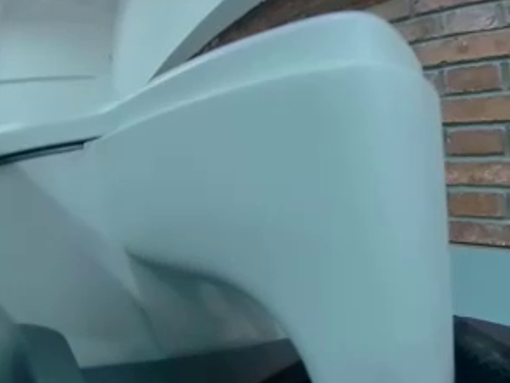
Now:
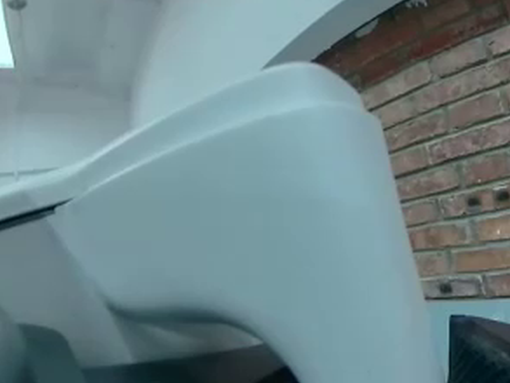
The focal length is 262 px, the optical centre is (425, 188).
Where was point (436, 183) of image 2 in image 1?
hidden
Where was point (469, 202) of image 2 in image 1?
hidden
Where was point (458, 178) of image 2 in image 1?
hidden
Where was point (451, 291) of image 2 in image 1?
hidden
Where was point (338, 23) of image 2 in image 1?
out of view
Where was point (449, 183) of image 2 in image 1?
hidden
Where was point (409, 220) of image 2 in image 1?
hidden
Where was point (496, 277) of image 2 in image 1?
hidden
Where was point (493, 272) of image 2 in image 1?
hidden
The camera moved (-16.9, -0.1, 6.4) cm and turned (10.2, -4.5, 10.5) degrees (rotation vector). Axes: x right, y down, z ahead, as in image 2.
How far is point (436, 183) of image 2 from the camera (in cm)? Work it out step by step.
Same point in image 1: hidden, so can't triangulate
Depth by eye ≈ 55.0 cm
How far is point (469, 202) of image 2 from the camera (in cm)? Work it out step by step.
Same point in image 1: hidden, so can't triangulate
Depth by eye ≈ 52.1 cm
